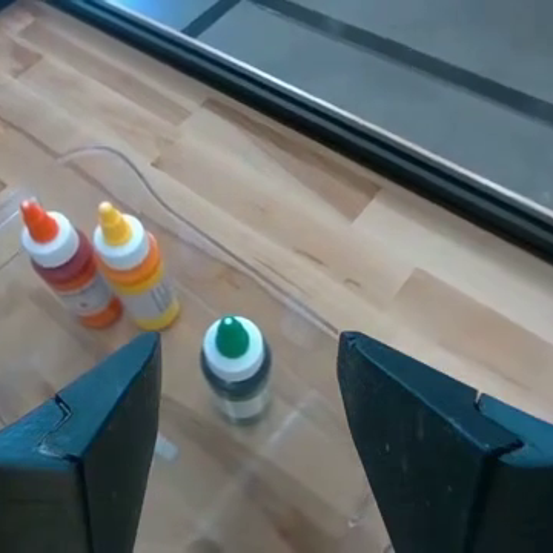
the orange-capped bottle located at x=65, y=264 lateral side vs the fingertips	left
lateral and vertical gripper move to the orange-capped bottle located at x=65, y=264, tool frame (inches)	left 3.6, down 1.4
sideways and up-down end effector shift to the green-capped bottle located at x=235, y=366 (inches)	left 0.0, down 2.3
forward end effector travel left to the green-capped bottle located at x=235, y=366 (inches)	3.8
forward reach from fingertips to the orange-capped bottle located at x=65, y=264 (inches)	6.4
